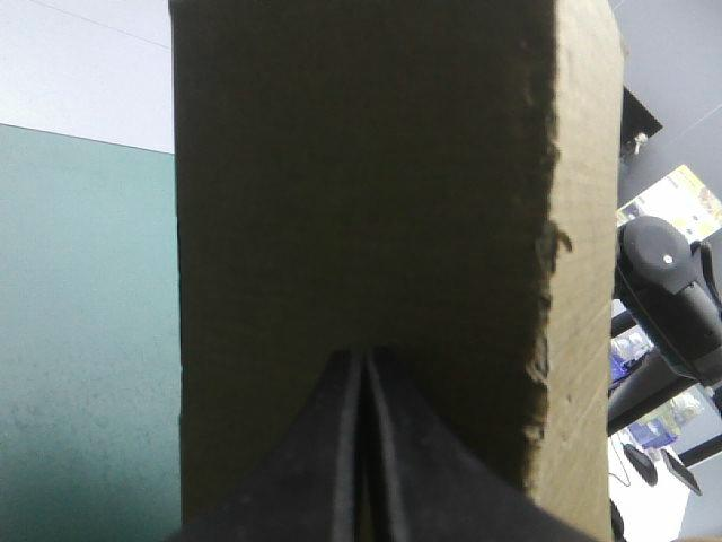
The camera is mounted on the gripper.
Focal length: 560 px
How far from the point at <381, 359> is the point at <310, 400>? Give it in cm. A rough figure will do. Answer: 2cm.
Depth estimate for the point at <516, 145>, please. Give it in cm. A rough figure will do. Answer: 10cm.
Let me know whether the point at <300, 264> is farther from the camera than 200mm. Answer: No.
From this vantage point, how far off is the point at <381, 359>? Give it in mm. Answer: 108mm.
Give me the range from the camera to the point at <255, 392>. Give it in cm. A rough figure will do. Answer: 14cm.
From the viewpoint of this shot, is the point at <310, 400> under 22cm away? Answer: Yes.
